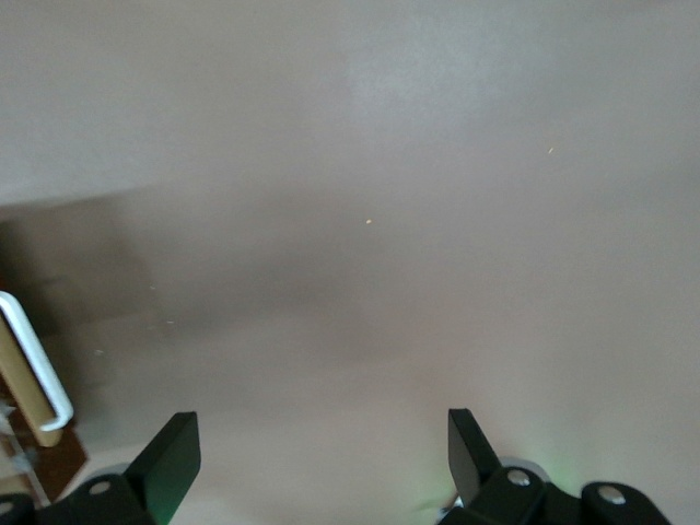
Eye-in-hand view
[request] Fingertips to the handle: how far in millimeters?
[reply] 442 mm
